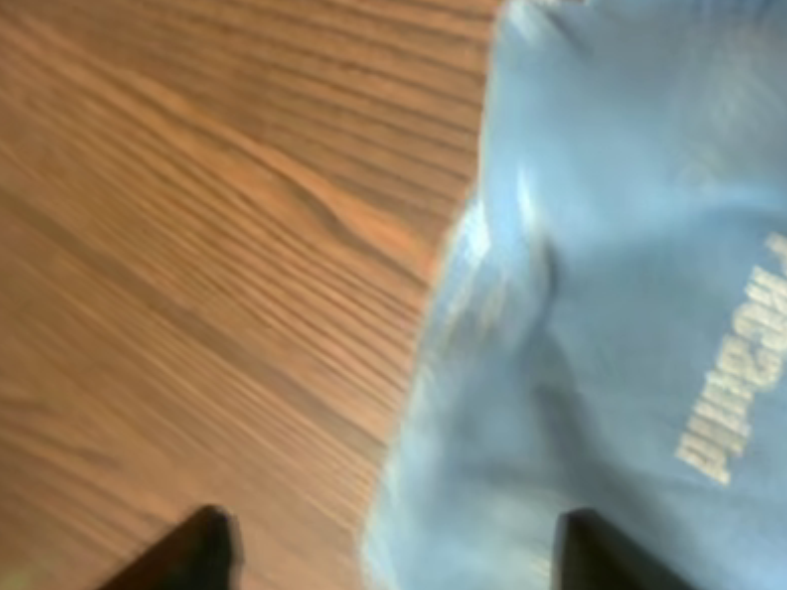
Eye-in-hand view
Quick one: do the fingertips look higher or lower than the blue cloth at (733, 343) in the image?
lower

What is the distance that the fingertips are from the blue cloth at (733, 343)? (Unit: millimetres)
117

